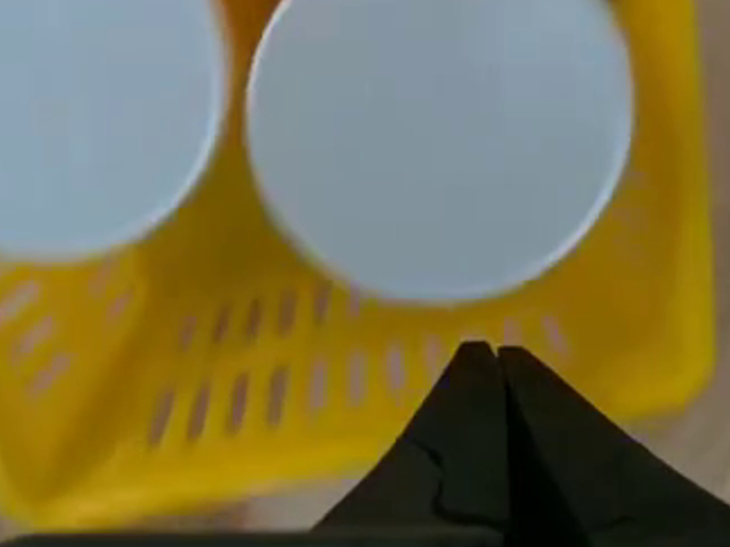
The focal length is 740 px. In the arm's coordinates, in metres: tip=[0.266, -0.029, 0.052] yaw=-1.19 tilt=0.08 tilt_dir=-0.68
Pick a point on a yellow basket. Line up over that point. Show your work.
Yellow basket: pixel (168, 378)
Spot straight below the gripper: (484, 326)
Gap right in the image ≈ -0.059 m
Gap up in the image ≈ -0.013 m
Image right, in the arm's axes = (cos(yaw), sin(yaw)) = (cos(-1.19), sin(-1.19)) = (0.372, -0.928)
Image up, in the arm's axes = (-sin(yaw), cos(yaw)) = (0.928, 0.372)
Move = gap right × image right + gap up × image up = -0.059 × (0.372, -0.928) + (-0.013) × (0.928, 0.372) = (-0.034, 0.050) m
Goal = tip + move = (0.266, -0.029) + (-0.034, 0.050) = (0.232, 0.021) m
Distance to move = √((-0.034)² + 0.050²) = 0.060 m
Lined up before the move (within 0.02 m)? 0.060 ≥ 0.02, so no
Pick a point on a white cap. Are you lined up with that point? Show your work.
White cap: pixel (439, 102)
Spot straight below the gripper: (484, 326)
Gap right in the image ≈ -0.010 m
Gap up in the image ≈ 0.043 m
Image right, in the arm's axes = (cos(yaw), sin(yaw)) = (cos(-1.19), sin(-1.19)) = (0.372, -0.928)
Image up, in the arm's axes = (-sin(yaw), cos(yaw)) = (0.928, 0.372)
Move = gap right × image right + gap up × image up = -0.010 × (0.372, -0.928) + 0.043 × (0.928, 0.372) = (0.036, 0.025) m
Goal = tip + move = (0.266, -0.029) + (0.036, 0.025) = (0.302, -0.004) m
Distance to move = √(0.036² + 0.025²) = 0.044 m
Lined up (within 0.02 m)? 0.044 ≥ 0.02, so no
